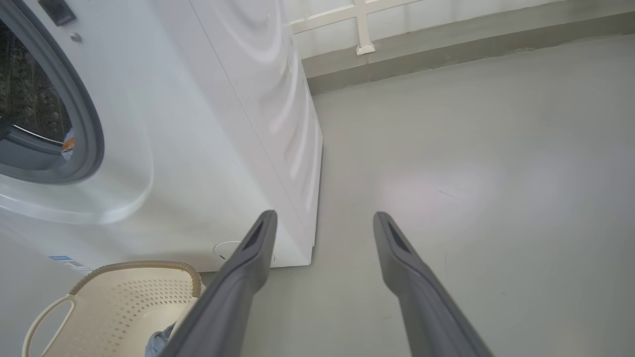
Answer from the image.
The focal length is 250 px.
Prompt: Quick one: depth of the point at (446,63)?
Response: I'd estimate 33.9 in.

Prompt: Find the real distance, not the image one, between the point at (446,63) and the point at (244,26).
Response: About 31.7 in.

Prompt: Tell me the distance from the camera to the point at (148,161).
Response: It's 11.5 in away.

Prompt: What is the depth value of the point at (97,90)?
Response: It's about 9.4 in away.

